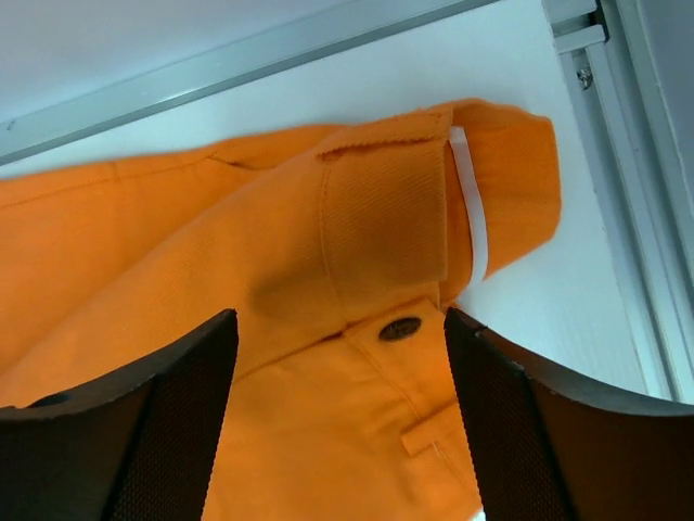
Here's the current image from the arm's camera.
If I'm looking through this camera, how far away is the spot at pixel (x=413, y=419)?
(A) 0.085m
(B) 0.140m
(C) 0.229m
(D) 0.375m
C
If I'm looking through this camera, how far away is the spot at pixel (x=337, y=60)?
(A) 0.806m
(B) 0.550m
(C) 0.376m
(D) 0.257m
D
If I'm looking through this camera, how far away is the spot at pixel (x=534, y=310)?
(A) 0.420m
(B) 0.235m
B
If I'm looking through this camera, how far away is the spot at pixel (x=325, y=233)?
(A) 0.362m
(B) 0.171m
B
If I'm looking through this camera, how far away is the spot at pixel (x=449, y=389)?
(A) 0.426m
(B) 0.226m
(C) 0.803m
B
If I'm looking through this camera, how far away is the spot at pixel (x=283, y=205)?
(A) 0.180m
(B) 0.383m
A
